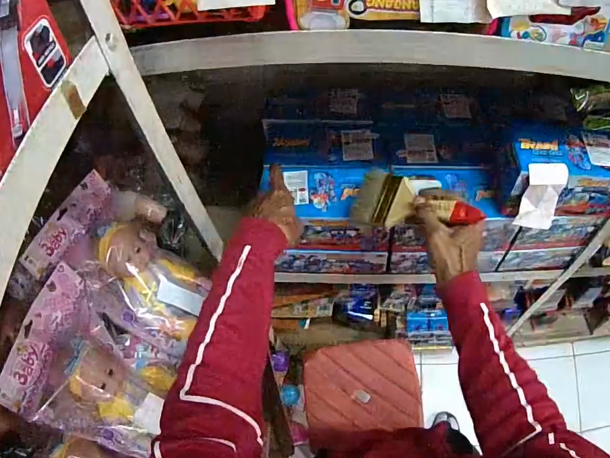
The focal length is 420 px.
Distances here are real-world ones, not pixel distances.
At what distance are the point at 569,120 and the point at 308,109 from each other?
540 millimetres

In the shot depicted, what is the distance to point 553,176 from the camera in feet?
1.62

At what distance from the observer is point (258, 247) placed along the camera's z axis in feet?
1.51

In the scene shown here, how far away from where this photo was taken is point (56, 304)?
20.79 inches

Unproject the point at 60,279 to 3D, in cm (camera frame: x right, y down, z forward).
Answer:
(-36.5, 8.0, 53.7)

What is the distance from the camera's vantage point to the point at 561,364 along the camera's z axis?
1.27 m

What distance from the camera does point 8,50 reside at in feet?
0.64

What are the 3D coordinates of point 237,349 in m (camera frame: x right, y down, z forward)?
(-0.068, 0.120, 0.401)

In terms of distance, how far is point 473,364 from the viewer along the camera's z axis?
0.41 metres

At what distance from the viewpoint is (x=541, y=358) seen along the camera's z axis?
1.27 meters

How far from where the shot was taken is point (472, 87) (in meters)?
0.76

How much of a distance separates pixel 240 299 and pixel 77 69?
0.892 ft

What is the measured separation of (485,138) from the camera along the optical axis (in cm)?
66.6

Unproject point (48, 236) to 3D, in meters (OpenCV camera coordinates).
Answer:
(-0.416, 0.019, 0.580)
